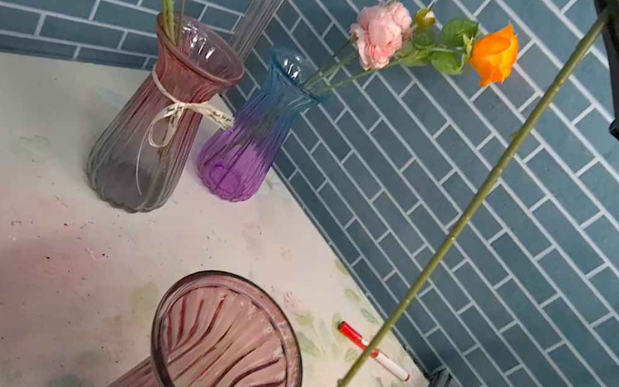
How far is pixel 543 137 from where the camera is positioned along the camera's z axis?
2.056 ft

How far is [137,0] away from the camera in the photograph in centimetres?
68.4

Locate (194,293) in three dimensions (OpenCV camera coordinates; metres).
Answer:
(-0.070, 0.059, 0.260)

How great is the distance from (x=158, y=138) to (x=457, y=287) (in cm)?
55.4

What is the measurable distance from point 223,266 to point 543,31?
0.572 meters

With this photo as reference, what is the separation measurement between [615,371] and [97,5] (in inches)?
37.57

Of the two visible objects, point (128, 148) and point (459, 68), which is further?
point (459, 68)

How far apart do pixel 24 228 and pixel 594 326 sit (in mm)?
786

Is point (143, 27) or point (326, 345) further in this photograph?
point (143, 27)

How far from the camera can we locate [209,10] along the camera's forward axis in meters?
0.796

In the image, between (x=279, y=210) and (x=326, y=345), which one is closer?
(x=326, y=345)

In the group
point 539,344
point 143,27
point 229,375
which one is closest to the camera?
point 229,375

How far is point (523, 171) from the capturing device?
0.648m

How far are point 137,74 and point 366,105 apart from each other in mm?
404

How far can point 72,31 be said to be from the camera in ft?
2.145

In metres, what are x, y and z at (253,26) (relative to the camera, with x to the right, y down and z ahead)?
(-0.113, -0.316, 0.870)

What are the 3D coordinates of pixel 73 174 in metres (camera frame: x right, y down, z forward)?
(-0.285, -0.020, 0.523)

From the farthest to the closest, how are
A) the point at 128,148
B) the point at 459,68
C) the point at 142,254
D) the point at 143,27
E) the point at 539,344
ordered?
1. the point at 143,27
2. the point at 539,344
3. the point at 459,68
4. the point at 142,254
5. the point at 128,148

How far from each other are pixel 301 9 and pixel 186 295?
0.704 m

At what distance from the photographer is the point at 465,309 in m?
0.730

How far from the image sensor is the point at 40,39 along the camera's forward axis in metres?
0.631

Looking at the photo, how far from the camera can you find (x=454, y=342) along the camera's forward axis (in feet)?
2.458

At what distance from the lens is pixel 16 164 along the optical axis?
1.598 ft
